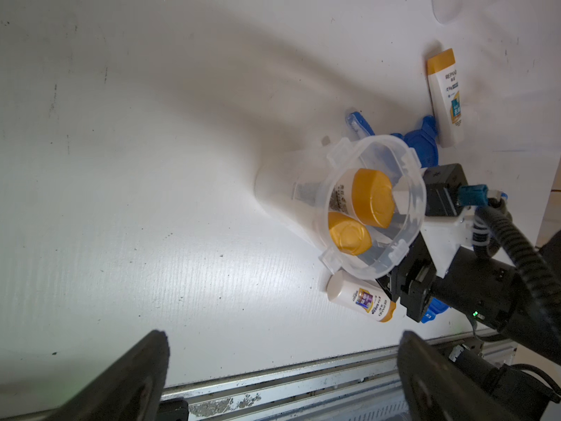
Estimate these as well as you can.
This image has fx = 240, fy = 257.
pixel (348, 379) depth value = 13.9 in
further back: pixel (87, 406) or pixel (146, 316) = Pixel (146, 316)
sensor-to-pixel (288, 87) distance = 9.6 in
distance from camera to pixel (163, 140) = 8.1 in
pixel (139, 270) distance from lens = 8.5 in
